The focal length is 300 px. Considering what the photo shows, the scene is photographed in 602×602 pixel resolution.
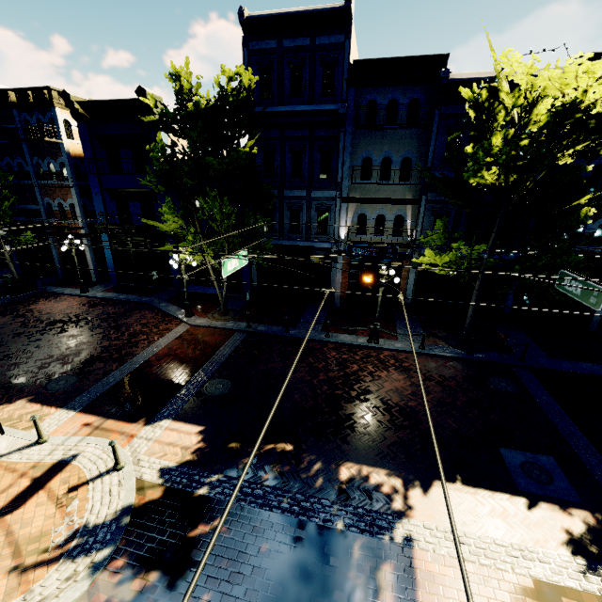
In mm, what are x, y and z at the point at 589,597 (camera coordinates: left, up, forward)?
(-5238, -5392, 5469)

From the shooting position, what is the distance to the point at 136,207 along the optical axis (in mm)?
19203

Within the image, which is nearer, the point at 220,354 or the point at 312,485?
the point at 312,485

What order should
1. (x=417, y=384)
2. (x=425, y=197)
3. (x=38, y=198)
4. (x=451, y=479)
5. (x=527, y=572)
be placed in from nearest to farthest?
(x=527, y=572) → (x=451, y=479) → (x=417, y=384) → (x=425, y=197) → (x=38, y=198)

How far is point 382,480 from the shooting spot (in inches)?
299

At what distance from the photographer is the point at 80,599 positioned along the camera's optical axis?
5320mm

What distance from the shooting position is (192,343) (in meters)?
13.9

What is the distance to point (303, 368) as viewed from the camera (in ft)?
40.0

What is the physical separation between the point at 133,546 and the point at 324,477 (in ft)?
14.1

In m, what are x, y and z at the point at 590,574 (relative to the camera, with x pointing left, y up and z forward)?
(-5.58, -5.27, 5.80)

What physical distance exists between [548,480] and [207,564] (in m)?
8.36

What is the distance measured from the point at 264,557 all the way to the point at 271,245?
41.2 ft

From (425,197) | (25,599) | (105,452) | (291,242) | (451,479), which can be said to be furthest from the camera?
(291,242)

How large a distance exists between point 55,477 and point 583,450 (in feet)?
46.6

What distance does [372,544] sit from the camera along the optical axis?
20.4 ft

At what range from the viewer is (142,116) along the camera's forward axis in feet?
56.3

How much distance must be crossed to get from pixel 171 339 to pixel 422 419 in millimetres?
11209

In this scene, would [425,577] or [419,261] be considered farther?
[419,261]

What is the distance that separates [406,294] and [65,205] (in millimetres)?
23176

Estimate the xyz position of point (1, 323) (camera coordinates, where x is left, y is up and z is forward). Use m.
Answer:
(15.47, -1.14, 15.54)

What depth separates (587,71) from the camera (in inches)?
273

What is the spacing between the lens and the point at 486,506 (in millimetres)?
7020

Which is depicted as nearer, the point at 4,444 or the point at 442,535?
the point at 442,535
